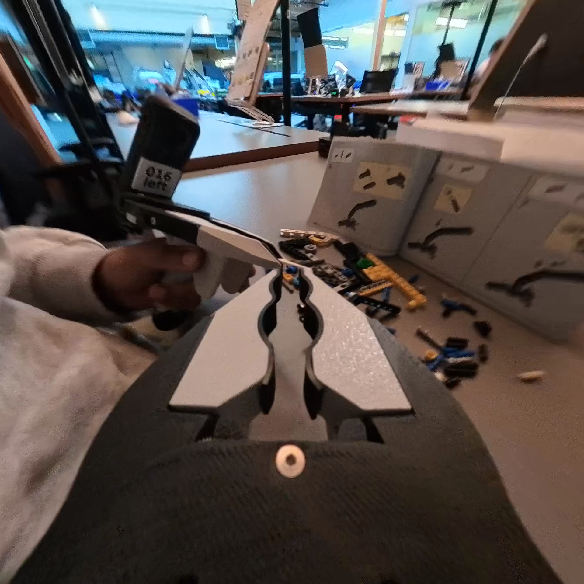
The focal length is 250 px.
| the surface at (x=142, y=10) camera range (centimetres) | 405.4 |
| real distance the surface at (x=395, y=181) to the surface at (x=84, y=247) (centimetres) | 34.8 |
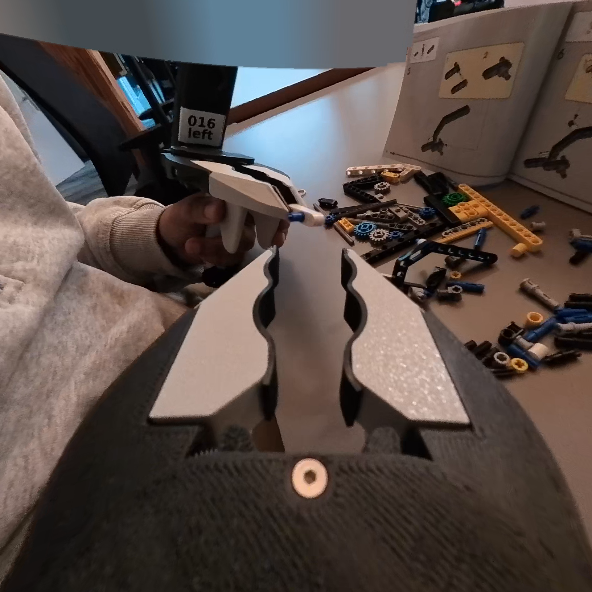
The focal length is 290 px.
| the surface at (x=517, y=286) camera range (centimetres) | 19.3 |
| real distance the surface at (x=225, y=365) to the surface at (x=444, y=464) (centimetres) | 5.3 |
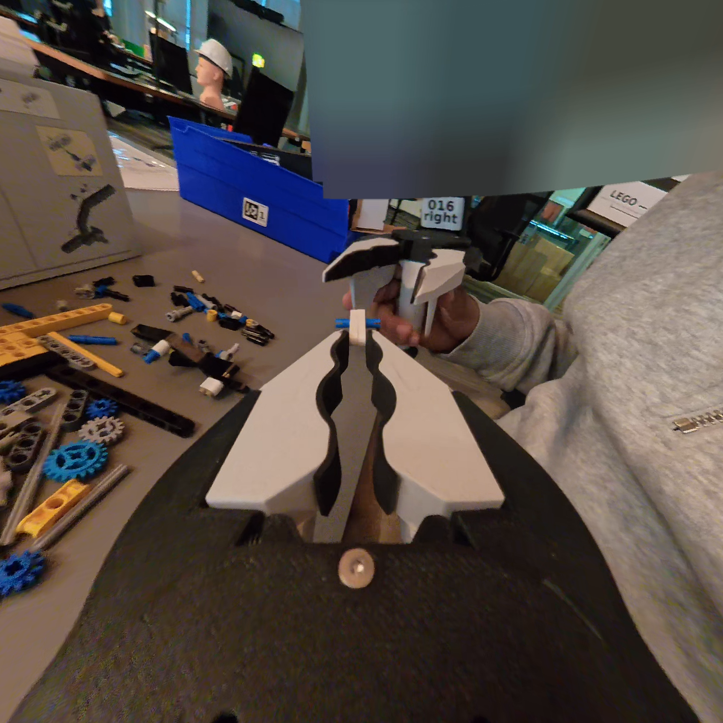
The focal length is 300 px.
| the surface at (x=639, y=240) camera range (centimetres) | 20.7 |
| real distance the surface at (x=55, y=347) to the surface at (x=319, y=714) (centimetres) | 24.6 |
